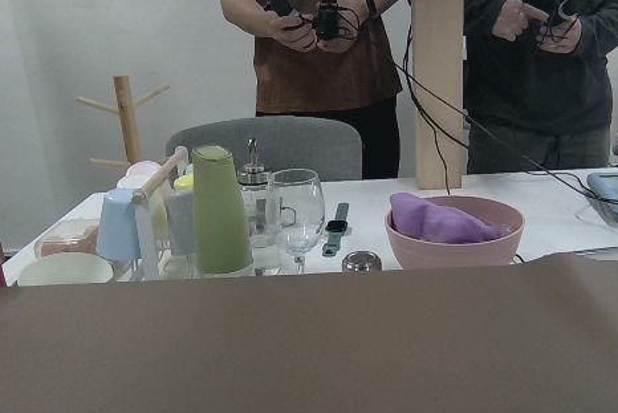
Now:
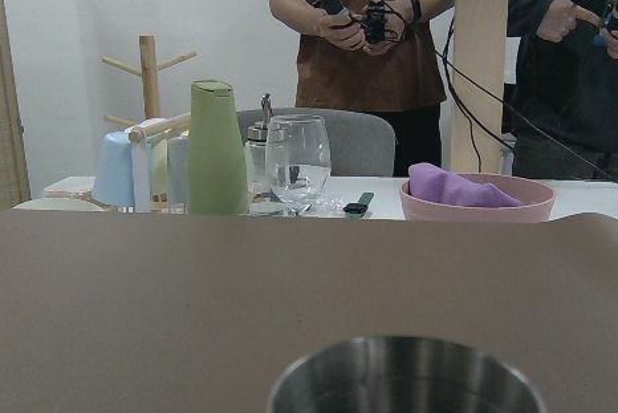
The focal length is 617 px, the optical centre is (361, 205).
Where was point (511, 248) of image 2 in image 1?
[499, 300]
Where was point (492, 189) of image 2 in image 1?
[470, 221]
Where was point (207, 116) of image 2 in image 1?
[210, 183]
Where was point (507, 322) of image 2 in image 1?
[511, 391]
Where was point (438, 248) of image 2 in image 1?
[438, 306]
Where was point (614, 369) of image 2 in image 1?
out of view
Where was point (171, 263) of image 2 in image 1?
[211, 347]
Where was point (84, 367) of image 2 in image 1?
out of view
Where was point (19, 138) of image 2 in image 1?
out of view
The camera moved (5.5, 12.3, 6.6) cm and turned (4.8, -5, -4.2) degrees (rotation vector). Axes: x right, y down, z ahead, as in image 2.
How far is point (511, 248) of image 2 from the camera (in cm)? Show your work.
Same point in image 1: (499, 300)
Lens distortion: small
With the camera's turn undone = (499, 300) rotated by (-4.8, 5, 4.2) degrees = (550, 369)
Disparity in y = 369 - 248 = 121 px
Pixels from centre = 369 - 205 = 164 px
Depth = (focal length · move down - pixels from centre · move ahead) / disparity = (617 · 12.3 - 164 · 6.6) / 121 = (7589.1 - 1082.4) / 121 = 6506.7 / 121 = 53.8 cm
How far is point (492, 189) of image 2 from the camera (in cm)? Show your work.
Same point in image 1: (470, 221)
Lens distortion: small
With the camera's turn undone = (470, 221) rotated by (-4.8, 5, 4.2) degrees = (524, 284)
Disparity in y = 284 - 189 = 95 px
Pixels from centre = 284 - 205 = 79 px
Depth = (focal length · move down - pixels from centre · move ahead) / disparity = (617 · 12.3 - 79 · 6.6) / 95 = (7589.1 - 521.4) / 95 = 7067.7 / 95 = 74.4 cm
